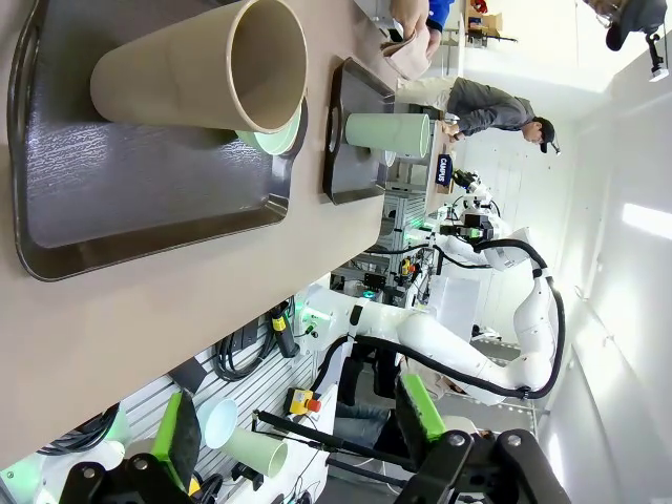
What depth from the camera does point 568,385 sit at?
3.290 metres

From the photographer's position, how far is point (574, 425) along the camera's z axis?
9.106 feet

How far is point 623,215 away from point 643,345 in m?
1.429

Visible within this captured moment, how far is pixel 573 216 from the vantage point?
439.7 cm

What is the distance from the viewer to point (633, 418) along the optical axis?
1.838 meters

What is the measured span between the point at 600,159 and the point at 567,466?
3397 millimetres

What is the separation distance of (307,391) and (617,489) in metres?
2.339

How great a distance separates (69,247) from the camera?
10.19 inches

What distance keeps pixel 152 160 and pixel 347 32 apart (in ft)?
1.737

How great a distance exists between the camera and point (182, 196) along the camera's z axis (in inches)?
14.81

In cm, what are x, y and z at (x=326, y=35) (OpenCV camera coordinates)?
(-0.4, -39.2, 58.6)

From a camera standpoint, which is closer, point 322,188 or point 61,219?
point 61,219

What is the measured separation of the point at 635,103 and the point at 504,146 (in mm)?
2281

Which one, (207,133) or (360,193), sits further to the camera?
(360,193)

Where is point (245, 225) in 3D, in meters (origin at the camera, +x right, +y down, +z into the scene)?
(-0.102, -0.043, 0.462)

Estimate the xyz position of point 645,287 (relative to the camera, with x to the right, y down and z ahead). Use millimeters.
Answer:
(2442, 207, 2204)

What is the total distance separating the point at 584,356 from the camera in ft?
10.156

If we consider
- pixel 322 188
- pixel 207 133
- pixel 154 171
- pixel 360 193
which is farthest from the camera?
pixel 360 193

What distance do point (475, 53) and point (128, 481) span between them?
5.076 m

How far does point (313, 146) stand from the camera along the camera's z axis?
640 millimetres

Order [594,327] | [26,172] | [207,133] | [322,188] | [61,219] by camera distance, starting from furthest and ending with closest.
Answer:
[594,327] → [322,188] → [207,133] → [61,219] → [26,172]

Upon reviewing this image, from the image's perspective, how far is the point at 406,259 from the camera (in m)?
2.546
